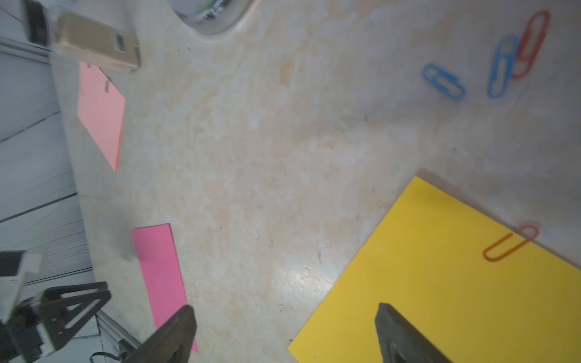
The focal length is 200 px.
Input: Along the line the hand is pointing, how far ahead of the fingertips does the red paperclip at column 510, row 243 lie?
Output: 3.1 cm.
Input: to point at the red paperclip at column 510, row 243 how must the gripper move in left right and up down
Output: Right by 12.8 cm and up by 1.2 cm.
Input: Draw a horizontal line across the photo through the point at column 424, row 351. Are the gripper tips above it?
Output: Yes.
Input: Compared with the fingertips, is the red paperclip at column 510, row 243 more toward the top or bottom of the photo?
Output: Top.
